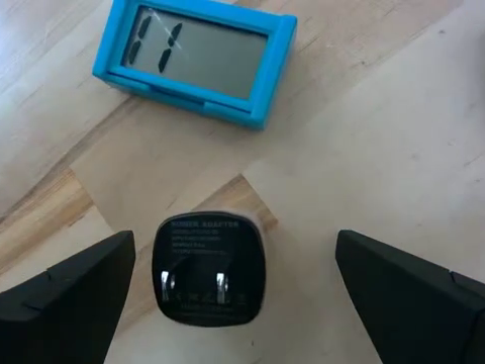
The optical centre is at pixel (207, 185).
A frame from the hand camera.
**How far is the blue clock from the fingertips along the camera's axes (x right, y up, z forward)? Express x, y, z in cm as the signed offset from the fingertips to it.**
(-1.4, 6.2, -0.5)

**The black power adapter's position minus the fingertip position, in camera axes x right, y up, z forward, units of cm: what is it?**
(-0.9, -0.1, -2.7)

